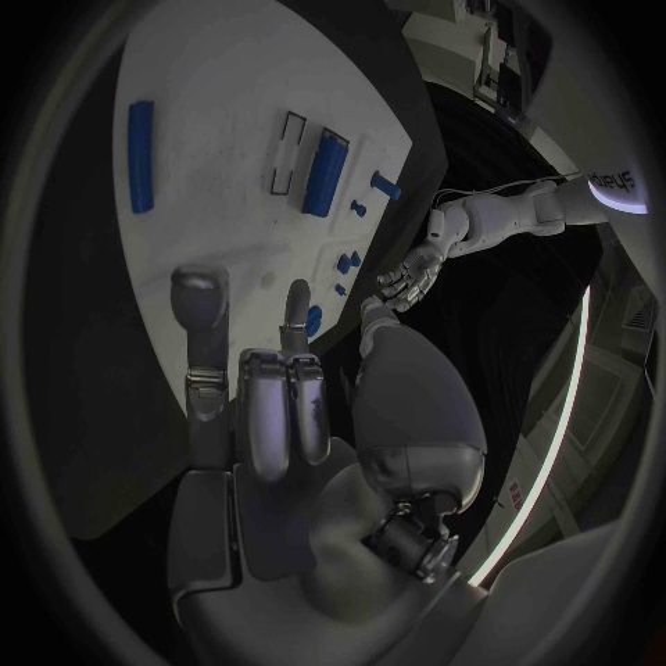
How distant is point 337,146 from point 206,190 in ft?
0.36

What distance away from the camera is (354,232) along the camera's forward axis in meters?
0.29

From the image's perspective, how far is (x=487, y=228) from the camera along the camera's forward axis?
1.067 ft

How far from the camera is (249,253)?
164mm

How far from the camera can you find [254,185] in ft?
0.42

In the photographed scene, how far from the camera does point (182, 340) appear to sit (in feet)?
0.46

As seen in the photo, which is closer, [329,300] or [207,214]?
[207,214]

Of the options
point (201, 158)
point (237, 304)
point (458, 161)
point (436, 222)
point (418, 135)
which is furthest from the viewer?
point (458, 161)

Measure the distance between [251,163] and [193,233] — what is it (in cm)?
6.2

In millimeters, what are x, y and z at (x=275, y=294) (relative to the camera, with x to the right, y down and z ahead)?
(-64, -36, 219)

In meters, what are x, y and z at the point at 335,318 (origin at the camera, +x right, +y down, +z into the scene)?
(0.017, -0.027, 0.457)

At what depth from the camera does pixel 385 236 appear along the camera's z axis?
41.4 cm

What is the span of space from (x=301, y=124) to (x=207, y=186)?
8.2 cm

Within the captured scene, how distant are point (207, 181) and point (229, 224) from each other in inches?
1.46

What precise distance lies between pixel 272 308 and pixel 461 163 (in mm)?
1515

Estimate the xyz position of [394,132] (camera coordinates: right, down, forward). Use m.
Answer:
(0.100, -0.243, 0.211)

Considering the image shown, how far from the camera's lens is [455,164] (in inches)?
36.47

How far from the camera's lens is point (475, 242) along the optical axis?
35.6 cm

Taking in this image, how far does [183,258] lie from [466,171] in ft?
5.23

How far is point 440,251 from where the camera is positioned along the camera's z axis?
38.1 cm

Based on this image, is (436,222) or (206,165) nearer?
(206,165)

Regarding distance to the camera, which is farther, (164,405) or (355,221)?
(355,221)

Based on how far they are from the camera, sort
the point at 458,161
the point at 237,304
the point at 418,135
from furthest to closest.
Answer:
the point at 458,161 → the point at 418,135 → the point at 237,304
